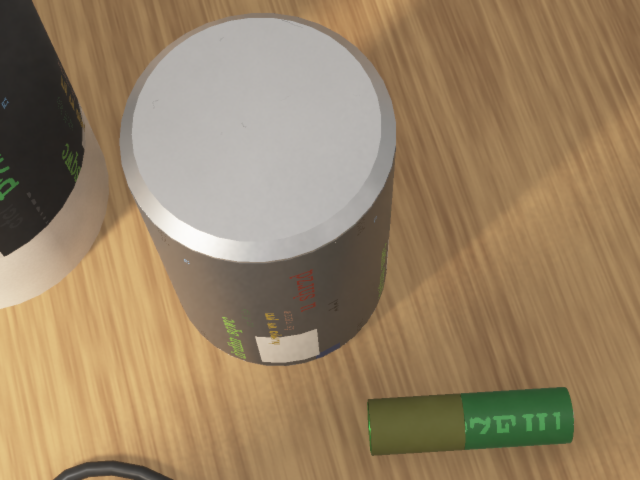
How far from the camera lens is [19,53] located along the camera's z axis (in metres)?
0.311

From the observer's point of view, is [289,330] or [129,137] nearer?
[129,137]

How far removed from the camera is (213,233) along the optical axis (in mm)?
295

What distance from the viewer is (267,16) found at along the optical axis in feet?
1.049

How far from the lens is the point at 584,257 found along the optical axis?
407 millimetres

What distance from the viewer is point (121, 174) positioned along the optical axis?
0.424m

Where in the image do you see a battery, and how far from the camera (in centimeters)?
(470, 421), 36.9 centimeters

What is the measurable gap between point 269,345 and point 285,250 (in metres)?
0.079

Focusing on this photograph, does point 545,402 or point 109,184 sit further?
point 109,184

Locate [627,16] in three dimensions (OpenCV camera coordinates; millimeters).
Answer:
(117, -85, 442)

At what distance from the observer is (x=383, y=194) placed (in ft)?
1.012

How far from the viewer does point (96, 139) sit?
1.400 feet

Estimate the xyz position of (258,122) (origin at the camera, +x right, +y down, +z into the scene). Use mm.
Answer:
(-16, -31, 307)

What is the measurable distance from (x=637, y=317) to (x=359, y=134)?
0.147 m

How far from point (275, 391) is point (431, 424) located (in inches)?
2.21

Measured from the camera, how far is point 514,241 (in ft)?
1.345

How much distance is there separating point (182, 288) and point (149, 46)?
0.131m

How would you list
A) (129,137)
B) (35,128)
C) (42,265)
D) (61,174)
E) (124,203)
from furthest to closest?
(124,203)
(42,265)
(61,174)
(35,128)
(129,137)
